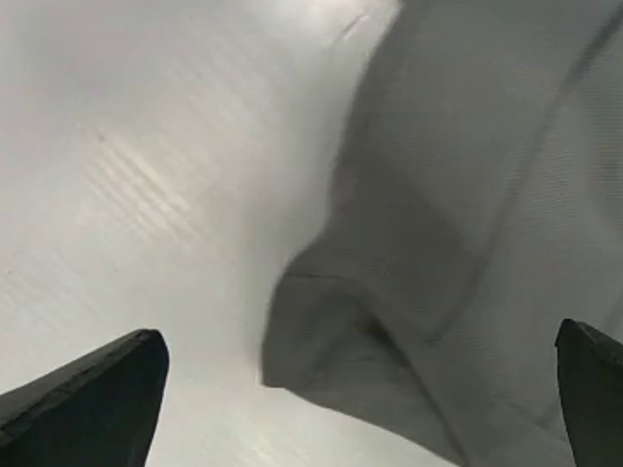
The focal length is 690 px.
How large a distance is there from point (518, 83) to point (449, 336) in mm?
81

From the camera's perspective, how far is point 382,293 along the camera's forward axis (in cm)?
21.1

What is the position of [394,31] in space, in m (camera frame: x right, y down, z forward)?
(0.025, -0.060, 0.202)

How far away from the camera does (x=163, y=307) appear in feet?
0.736

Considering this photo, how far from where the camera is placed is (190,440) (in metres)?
0.232

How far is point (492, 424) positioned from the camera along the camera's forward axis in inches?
8.63

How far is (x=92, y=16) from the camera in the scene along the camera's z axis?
0.691ft

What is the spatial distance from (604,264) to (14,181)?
0.186 m

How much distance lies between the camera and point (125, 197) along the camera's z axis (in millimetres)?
219

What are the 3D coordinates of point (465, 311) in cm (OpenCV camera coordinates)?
(4.9, 2.4, 21.3)

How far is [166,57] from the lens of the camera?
0.211 metres

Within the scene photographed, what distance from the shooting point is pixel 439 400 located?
0.217 meters

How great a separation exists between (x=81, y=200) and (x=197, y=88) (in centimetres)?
5.0

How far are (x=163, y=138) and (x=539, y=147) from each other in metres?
0.116

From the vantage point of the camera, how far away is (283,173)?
8.47 inches

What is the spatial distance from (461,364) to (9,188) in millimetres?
151

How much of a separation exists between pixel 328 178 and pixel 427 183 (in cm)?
3.1

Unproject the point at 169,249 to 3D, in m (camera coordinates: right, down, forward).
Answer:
(-0.044, 0.005, 0.221)
